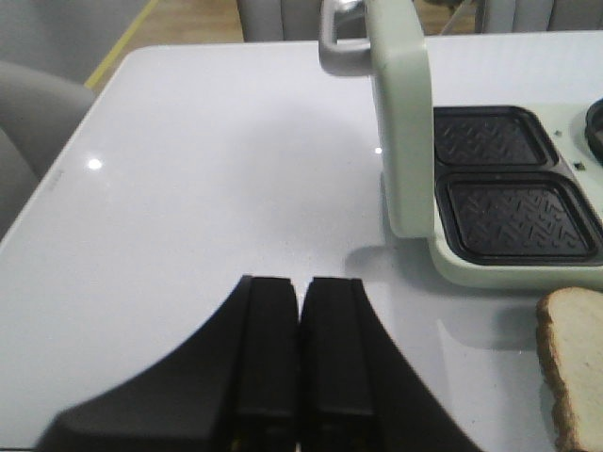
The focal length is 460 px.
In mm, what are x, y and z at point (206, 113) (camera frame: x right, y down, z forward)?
(-143, -138, 696)

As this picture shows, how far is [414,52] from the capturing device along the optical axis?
27.6 centimetres

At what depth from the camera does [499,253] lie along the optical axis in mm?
393

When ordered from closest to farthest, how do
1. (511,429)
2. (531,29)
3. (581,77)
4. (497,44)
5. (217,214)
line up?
(511,429) < (217,214) < (581,77) < (497,44) < (531,29)

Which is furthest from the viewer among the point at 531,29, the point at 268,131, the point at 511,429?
the point at 531,29

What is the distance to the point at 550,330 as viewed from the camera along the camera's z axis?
1.152 ft

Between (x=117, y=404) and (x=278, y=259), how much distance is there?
1.345 ft

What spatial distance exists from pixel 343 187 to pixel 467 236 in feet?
0.587

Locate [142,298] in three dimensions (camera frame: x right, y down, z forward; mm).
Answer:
(-154, 91, 449)

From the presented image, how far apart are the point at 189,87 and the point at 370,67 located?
20.17 inches

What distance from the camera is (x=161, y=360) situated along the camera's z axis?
0.081 metres

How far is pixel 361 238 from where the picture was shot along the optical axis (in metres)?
0.491

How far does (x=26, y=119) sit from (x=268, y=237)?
457mm

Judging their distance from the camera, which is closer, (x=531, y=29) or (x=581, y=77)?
(x=581, y=77)

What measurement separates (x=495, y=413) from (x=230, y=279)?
0.258m

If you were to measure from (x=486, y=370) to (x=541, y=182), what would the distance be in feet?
0.642

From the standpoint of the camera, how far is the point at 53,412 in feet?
1.215

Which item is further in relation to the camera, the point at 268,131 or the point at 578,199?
the point at 268,131

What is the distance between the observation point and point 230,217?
20.66 inches

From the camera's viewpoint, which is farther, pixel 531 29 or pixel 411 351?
pixel 531 29

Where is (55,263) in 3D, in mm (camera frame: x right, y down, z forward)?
(-259, 61, 489)

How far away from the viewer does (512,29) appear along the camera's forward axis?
126.5 cm

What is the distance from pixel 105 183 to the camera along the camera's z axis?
0.583m
